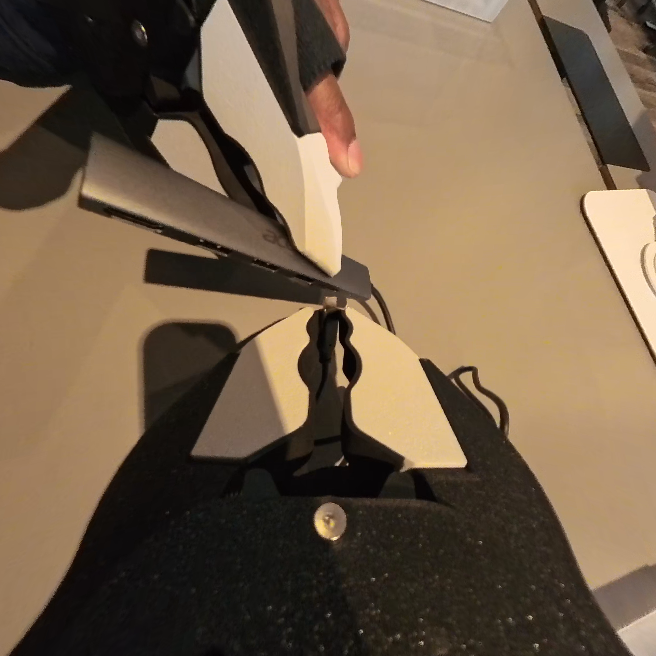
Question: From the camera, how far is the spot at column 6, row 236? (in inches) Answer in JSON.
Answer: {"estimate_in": 5.6}

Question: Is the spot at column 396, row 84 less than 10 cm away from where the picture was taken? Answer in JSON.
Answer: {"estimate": false}

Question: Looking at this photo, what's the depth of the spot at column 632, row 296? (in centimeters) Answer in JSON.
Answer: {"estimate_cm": 27.6}

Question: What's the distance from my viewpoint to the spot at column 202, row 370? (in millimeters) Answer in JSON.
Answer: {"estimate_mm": 152}

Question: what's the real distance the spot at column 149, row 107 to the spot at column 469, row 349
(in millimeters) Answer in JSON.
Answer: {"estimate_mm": 229}

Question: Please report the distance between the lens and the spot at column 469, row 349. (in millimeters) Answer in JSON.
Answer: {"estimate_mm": 208}

